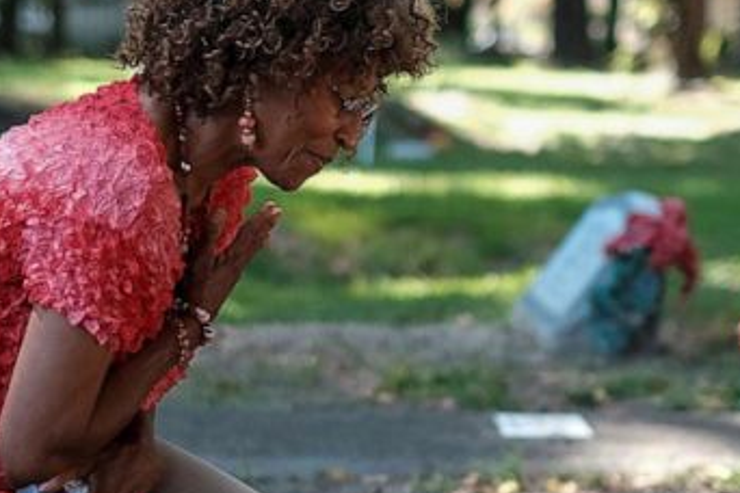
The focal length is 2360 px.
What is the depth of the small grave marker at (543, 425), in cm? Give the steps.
Edge pixels: (494, 425), (592, 426)
Real span across the line of sight ≈ 36.8 cm
Apparent span = sqrt((592 - 494)^2 + (426 - 425)^2) = 98 px
Depth = focal length * real span / apparent span = 2360 * 36.8 / 98 = 886.2 cm
